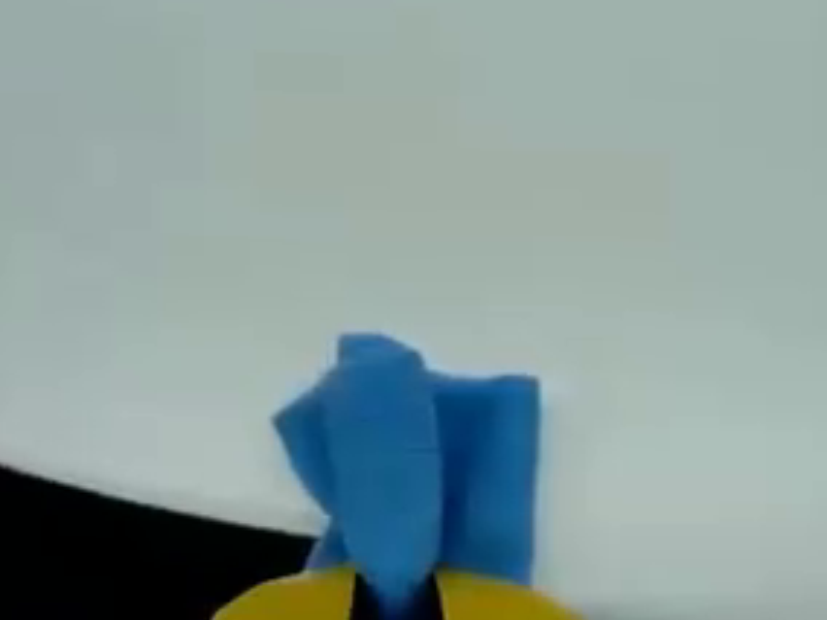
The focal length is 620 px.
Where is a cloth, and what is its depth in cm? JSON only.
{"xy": [420, 458], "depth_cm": 11.0}
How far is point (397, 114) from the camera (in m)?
0.190
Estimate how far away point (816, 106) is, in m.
0.164
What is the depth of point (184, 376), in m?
0.166
